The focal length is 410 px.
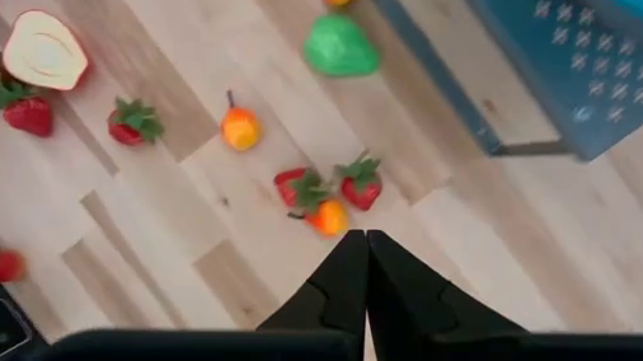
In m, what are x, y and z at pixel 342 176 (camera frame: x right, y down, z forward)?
(0.018, -0.004, 0.345)

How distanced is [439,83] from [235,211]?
20.0 centimetres

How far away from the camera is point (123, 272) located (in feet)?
1.16

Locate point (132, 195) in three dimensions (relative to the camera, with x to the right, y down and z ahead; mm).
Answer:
(-159, 12, 351)

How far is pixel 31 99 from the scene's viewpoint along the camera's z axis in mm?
330

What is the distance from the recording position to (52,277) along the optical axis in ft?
1.17

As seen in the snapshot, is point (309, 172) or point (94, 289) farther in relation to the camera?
point (94, 289)

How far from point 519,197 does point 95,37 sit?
1.245ft

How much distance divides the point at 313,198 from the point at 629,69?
8.37 inches

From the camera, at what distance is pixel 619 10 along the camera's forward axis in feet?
0.40

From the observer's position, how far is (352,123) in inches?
13.50

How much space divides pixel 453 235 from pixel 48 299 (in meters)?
0.35

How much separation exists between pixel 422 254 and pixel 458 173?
0.243 feet

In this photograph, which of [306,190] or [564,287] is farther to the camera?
[564,287]

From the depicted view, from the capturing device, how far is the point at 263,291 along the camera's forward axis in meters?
0.35

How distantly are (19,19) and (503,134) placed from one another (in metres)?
0.39

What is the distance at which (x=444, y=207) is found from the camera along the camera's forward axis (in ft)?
1.13

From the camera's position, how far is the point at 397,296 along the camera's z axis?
7.2 centimetres

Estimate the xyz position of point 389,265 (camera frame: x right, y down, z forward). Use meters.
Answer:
(0.014, 0.017, 0.082)

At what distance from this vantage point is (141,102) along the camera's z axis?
1.062ft

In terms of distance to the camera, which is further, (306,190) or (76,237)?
(76,237)
